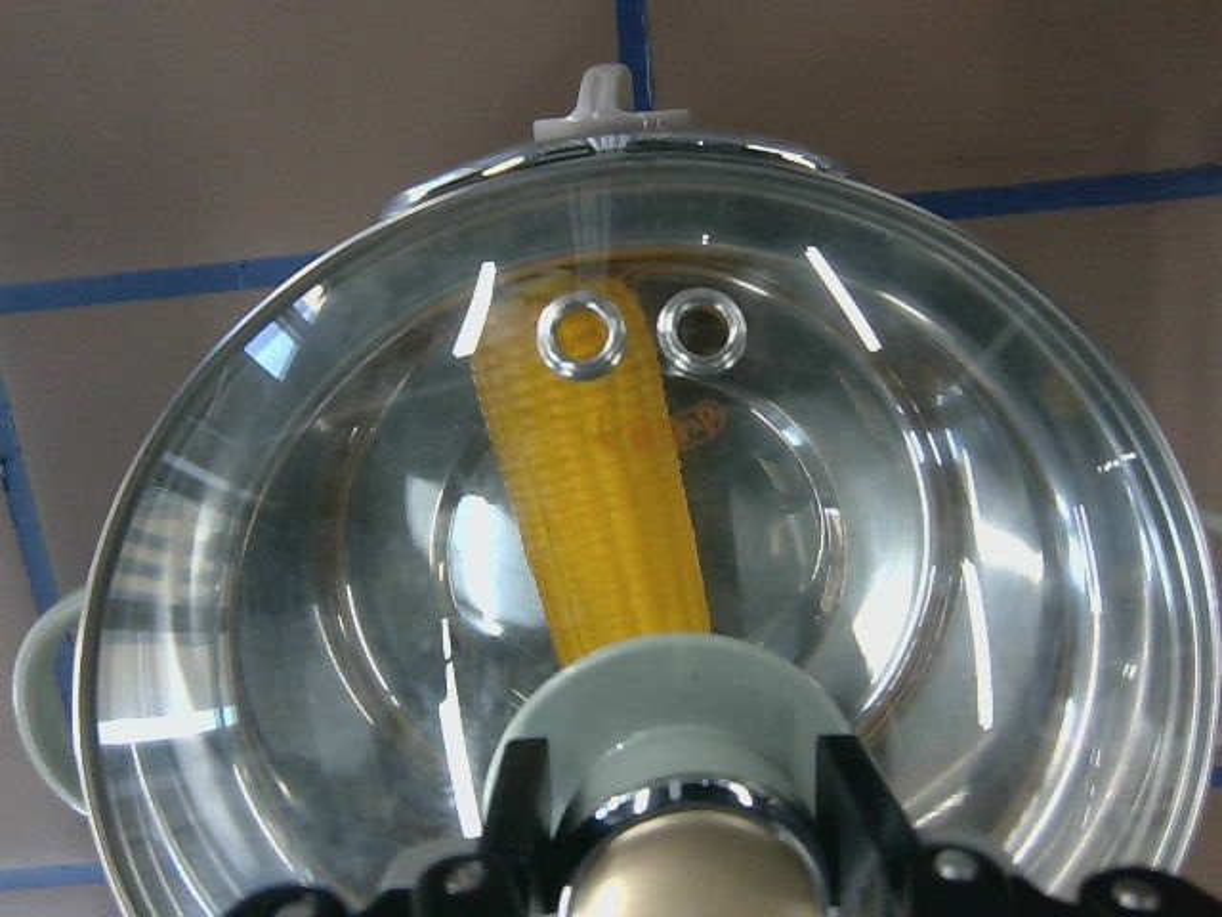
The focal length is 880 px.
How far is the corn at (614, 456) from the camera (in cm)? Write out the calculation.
Real span ≈ 4.7 cm
Edge pixels: (506, 484), (676, 441)
Span in pixels = √((676 - 506)² + (484 - 441)²) = 175 px
Depth = focal length × real span / span in pixels = 880 × 4.7 / 175 = 23.6 cm
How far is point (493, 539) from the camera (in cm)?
28.2
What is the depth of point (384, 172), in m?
0.297
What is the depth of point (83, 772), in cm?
18.5
